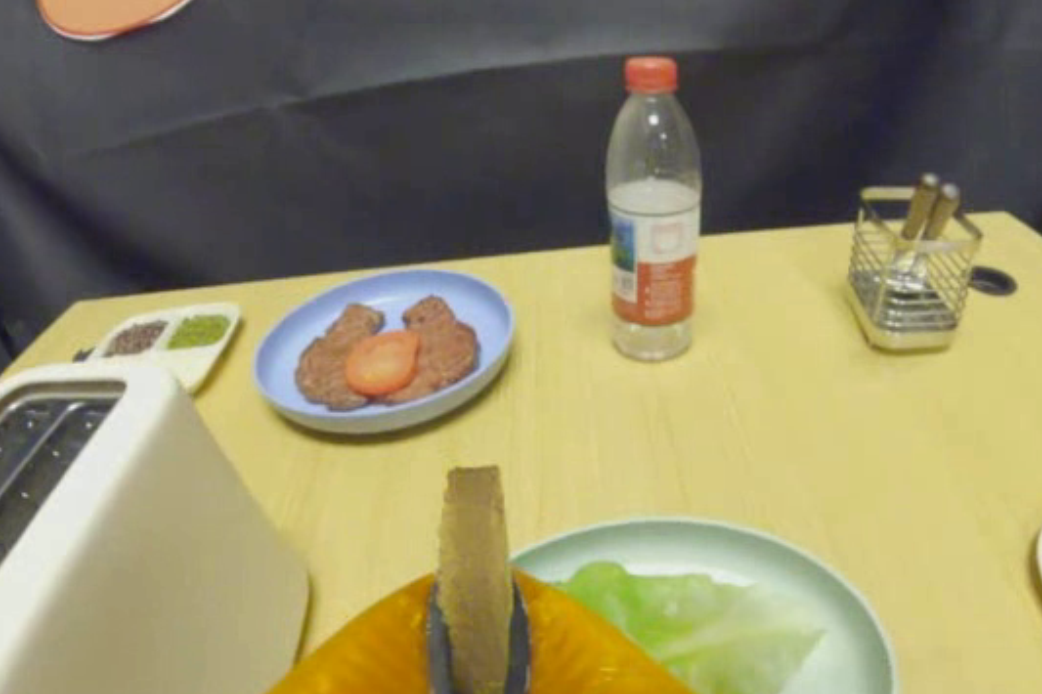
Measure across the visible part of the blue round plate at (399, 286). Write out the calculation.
Physical size ≈ 20.9 cm
Edge pixels: (262, 394), (510, 311)
Size in the image = √((510 - 262)² + (394 - 311)²) = 262 px
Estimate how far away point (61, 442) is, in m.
0.193
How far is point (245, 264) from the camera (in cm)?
77.7
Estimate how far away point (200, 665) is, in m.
0.171
